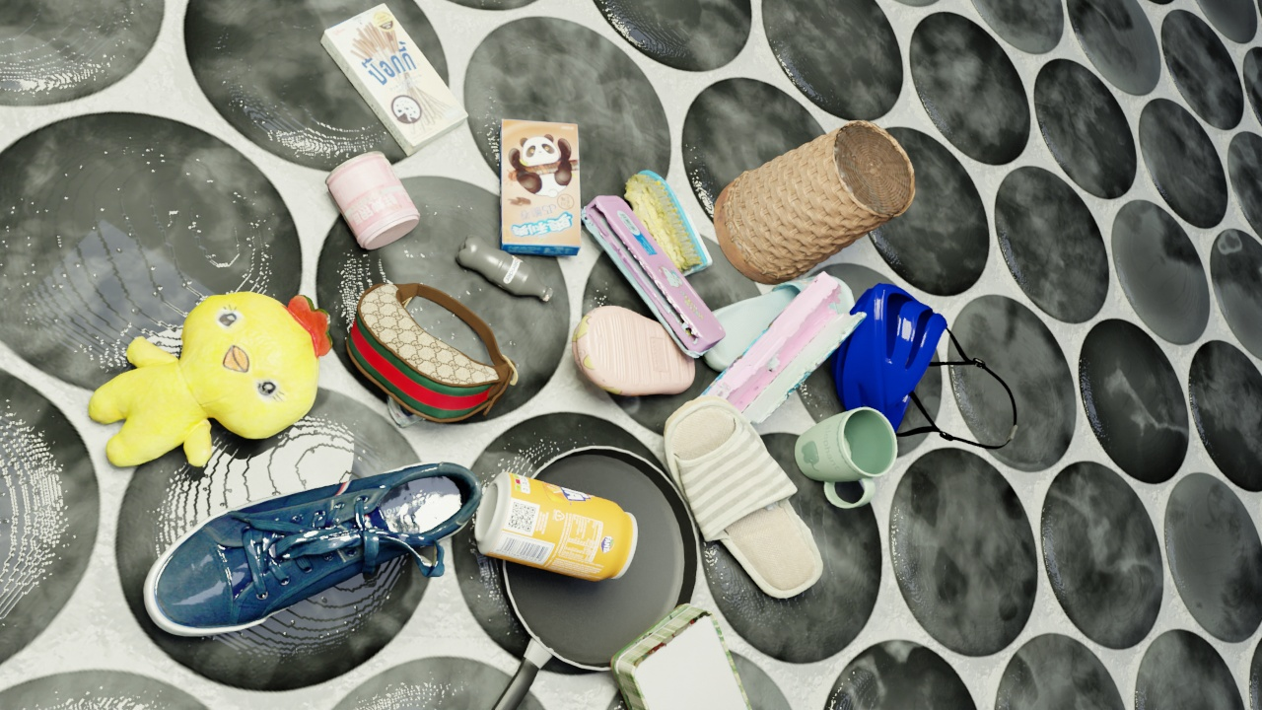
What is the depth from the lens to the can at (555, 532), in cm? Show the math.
Edges: (477, 510), (635, 549)
True size across the view: about 15.6 cm
Apparent size = sqrt((635 - 477)^2 + (549 - 510)^2) = 163 px
Focal length: about 900 px
Depth = focal length * true size / apparent size = 900 * 15.6 / 163 = 86.1 cm
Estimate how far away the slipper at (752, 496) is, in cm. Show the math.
Edges: (677, 409), (806, 590)
True size across the view: about 24.4 cm
Apparent size = sqrt((806 - 677)^2 + (590 - 409)^2) = 222 px
Depth = focal length * true size / apparent size = 900 * 24.4 / 222 = 98.9 cm
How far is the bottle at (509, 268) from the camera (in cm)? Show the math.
Edges: (459, 248), (551, 294)
True size across the view: about 11.1 cm
Apparent size = sqrt((551 - 459)^2 + (294 - 248)^2) = 103 px
Depth = focal length * true size / apparent size = 900 * 11.1 / 103 = 97.0 cm
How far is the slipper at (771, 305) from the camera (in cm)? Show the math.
Edges: (703, 356), (850, 289)
True size across the view: about 19.9 cm
Apparent size = sqrt((850 - 703)^2 + (356 - 289)^2) = 162 px
Depth = focal length * true size / apparent size = 900 * 19.9 / 162 = 110.6 cm
